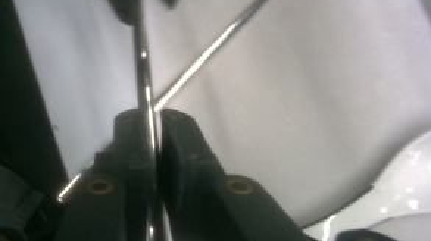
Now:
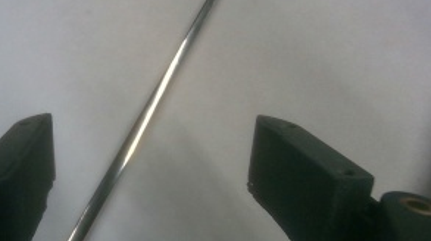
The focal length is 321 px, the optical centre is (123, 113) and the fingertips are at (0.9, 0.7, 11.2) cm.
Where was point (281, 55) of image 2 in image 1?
[298, 61]
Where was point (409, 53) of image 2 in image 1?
[392, 87]
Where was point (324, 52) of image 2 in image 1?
[330, 68]
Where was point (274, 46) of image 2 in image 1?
[295, 52]
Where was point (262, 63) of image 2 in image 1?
[281, 63]
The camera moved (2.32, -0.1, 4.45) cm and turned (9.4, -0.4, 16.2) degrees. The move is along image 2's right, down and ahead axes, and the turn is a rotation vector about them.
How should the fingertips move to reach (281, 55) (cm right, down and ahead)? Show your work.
In image 1: (298, 61)
Lens distortion: small
Without the rotation = (298, 61) rotated by (-9.4, 0.4, -16.2) degrees = (283, 67)
Disparity in y = 67 - 55 = 12 px
Pixels from centre = 67 - 113 = -46 px
Depth = (focal length × move down - pixels from centre × move ahead) / disparity = (321 × (-0.1) - (-46) × 4.45) / 12 = (-32.1 - (-204.7)) / 12 = 172.6 / 12 = 14.4 cm
Right of the camera = (x - centre x) × depth / focal length = (281 - 123) × 14.4 / 321 = 7.1 cm
Down from the camera = (y - centre y) × depth / focal length = (55 - 113) × 14.4 / 321 = -2.6 cm
Offset = (right, down, depth) - fingertips = (7.1, -2.6, 14.4) - (0.9, 0.7, 11.2) = (6.2, -3.3, 3.2) cm
Between the fingers? no
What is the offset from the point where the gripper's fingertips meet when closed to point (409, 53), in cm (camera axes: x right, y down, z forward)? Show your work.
In image 1: (392, 87)
Lens distortion: small
Without the rotation = (392, 87) rotated by (-9.4, 0.4, -16.2) degrees = (380, 66)
Disparity in x = 380 - 409 = -29 px
Pixels from centre = 380 - 123 = 257 px
Depth = (focal length × move right - pixels from centre × move ahead) / disparity = (321 × 2.32 - 257 × 4.45) / (-29) = (744.72 - 1143.65) / (-29) = -398.93 / (-29) = 13.8 cm
Right of the camera ≈ 12.5 cm
Down from the camera ≈ -2.6 cm
Offset = (right, down, depth) - fingertips = (12.5, -2.6, 13.8) - (0.9, 0.7, 11.2) = (11.6, -3.3, 2.6) cm
Between the fingers? no
